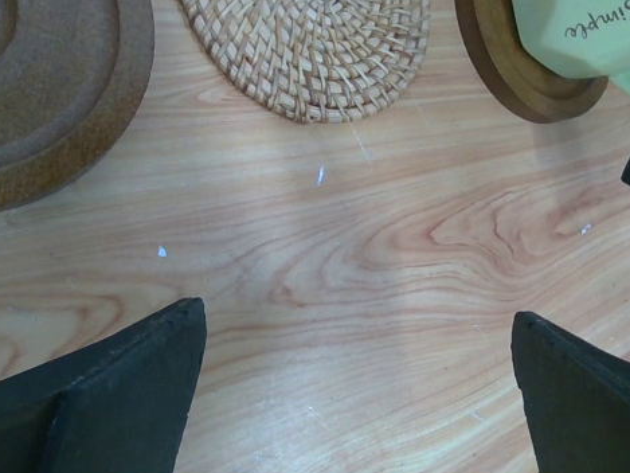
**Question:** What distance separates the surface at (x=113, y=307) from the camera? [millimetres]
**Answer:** Roughly 164 mm.

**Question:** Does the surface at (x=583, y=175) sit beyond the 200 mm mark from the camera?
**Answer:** Yes.

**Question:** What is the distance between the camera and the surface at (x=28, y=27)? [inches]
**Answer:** Roughly 5.9 in.

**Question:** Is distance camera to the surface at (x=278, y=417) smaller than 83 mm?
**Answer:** No.

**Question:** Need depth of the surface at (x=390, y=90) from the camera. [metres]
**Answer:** Roughly 0.209 m.

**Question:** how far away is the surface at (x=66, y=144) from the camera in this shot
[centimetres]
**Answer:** Roughly 15.1 cm.

